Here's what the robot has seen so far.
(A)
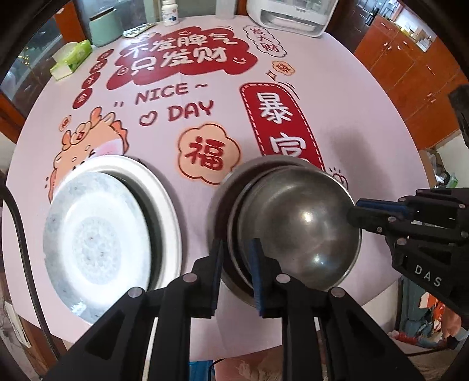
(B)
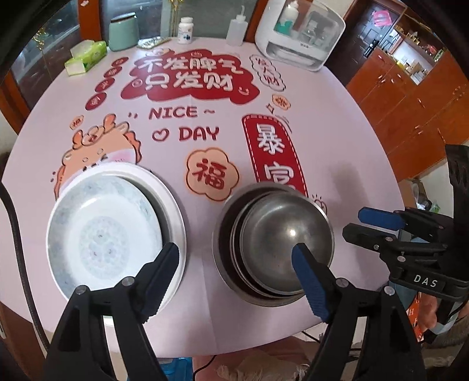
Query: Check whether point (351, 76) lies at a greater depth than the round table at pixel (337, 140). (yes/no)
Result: yes
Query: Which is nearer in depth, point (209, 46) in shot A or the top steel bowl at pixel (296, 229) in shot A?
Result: top steel bowl at pixel (296, 229) in shot A
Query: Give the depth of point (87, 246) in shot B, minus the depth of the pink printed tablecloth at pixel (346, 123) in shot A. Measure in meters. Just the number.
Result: -0.098
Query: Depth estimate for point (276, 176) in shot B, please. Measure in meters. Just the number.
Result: 0.293
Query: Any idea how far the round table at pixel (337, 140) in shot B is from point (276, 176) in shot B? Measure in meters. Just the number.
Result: 0.231
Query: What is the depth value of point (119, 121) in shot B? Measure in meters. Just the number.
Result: 0.265
